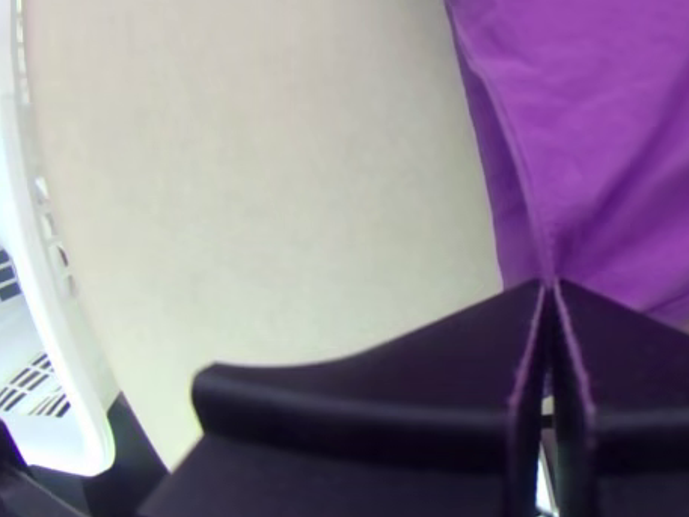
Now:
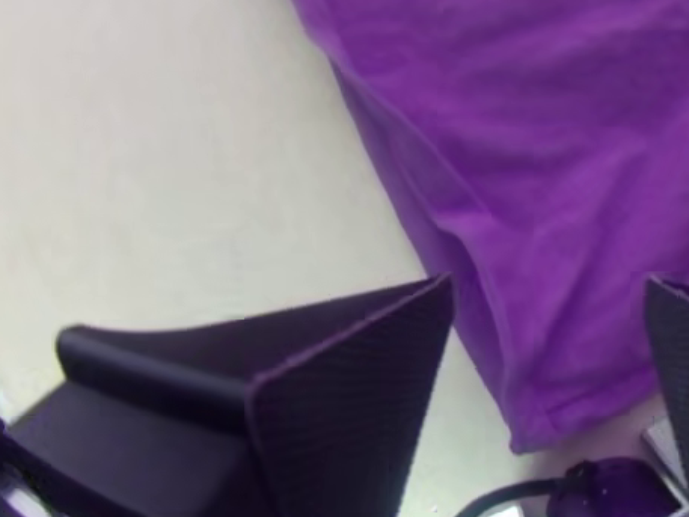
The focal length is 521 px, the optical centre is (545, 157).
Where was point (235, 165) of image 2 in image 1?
[369, 79]
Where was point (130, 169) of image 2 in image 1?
[264, 63]
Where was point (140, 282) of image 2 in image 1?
[248, 165]
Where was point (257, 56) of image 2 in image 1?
out of view
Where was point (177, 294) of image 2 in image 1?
[282, 182]
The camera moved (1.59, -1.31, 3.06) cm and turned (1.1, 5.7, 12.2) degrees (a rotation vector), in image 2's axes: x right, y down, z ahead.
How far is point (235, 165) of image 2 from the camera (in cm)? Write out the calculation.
In image 1: (369, 79)
Lens distortion: too large to triangulate
Estimated depth ≈ 16.7 cm
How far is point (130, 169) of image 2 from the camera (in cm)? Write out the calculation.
In image 1: (264, 63)
Lens distortion: too large to triangulate
Estimated depth ≈ 15.6 cm
